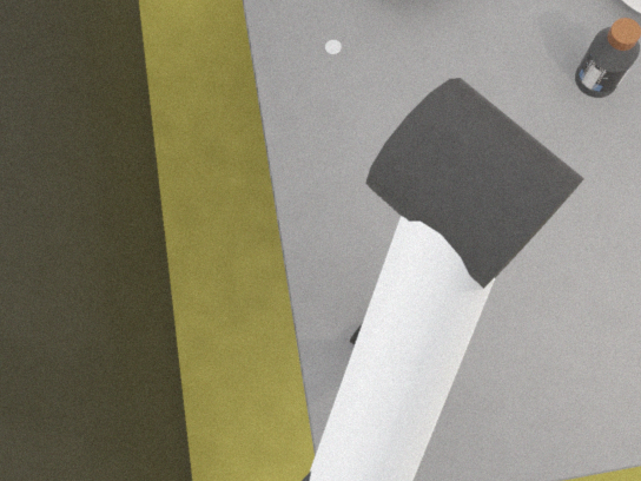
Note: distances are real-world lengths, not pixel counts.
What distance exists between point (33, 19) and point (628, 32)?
0.767 metres

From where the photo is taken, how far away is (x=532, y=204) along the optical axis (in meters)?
0.254

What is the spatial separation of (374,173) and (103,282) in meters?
0.893

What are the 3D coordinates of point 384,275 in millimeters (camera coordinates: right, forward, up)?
(26, 295, -14)

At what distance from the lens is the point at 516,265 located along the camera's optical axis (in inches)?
30.28

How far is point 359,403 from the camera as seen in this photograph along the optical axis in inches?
11.87

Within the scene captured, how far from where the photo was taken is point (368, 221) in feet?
2.603

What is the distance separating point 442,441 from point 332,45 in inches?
18.21

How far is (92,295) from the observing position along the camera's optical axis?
1043mm

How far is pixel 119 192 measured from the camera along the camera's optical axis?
126.8cm

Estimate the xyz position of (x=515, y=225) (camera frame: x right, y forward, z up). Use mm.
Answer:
(69, 255, 5)

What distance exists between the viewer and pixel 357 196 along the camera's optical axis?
2.631 ft

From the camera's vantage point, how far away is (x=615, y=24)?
72.4 centimetres

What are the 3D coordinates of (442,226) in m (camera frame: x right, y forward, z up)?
(0.046, 0.269, 0.005)

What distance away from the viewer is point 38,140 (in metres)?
0.944
